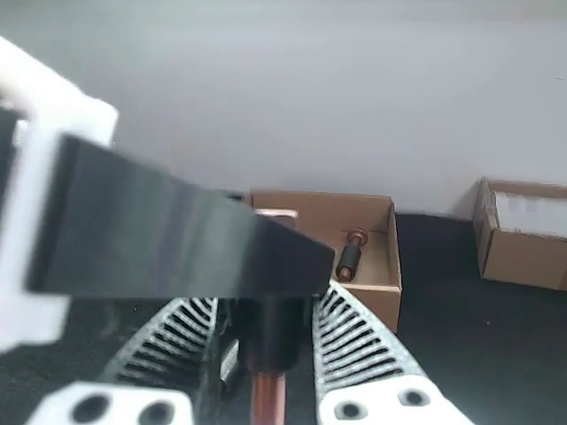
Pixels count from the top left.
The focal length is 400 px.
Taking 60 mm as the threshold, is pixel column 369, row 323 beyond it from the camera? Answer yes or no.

Yes.

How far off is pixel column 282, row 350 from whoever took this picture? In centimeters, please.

11.3 cm.

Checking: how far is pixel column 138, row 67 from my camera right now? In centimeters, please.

48.7 cm.

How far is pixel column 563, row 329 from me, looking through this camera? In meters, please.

0.312 m.

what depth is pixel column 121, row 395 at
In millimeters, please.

73 mm.

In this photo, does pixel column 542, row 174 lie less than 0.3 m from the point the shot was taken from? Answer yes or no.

No.

